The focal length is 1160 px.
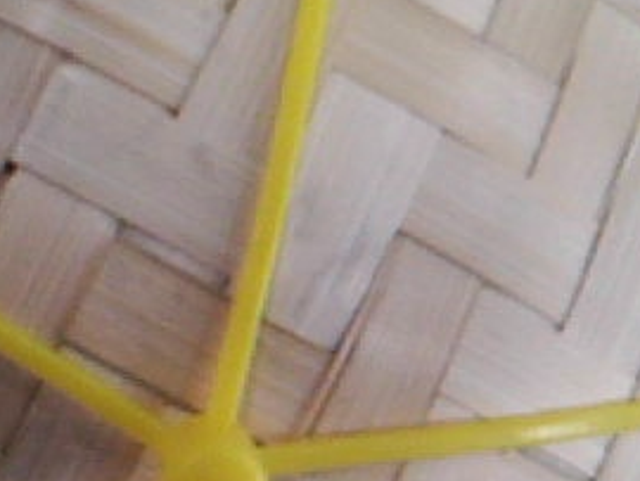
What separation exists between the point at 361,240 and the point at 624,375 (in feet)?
0.147

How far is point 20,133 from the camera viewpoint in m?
0.155

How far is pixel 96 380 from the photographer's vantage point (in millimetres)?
152

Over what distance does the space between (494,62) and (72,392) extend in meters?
0.075

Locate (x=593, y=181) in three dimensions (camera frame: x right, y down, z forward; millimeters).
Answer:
(39, -8, 174)

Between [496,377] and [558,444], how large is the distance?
14 millimetres

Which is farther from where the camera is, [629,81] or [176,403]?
[629,81]

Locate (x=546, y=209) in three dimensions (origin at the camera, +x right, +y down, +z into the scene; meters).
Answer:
(0.032, -0.004, 0.171)

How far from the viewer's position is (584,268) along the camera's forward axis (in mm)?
172

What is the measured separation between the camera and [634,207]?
0.176 metres

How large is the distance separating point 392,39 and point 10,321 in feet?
0.215

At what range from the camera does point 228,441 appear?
0.153 meters

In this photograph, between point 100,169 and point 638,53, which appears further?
point 638,53

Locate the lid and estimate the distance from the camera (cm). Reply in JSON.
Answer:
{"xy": [131, 171], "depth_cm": 15.6}

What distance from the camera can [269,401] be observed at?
0.157m

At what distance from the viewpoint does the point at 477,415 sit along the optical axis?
0.166 m

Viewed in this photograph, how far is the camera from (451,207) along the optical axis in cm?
16.6
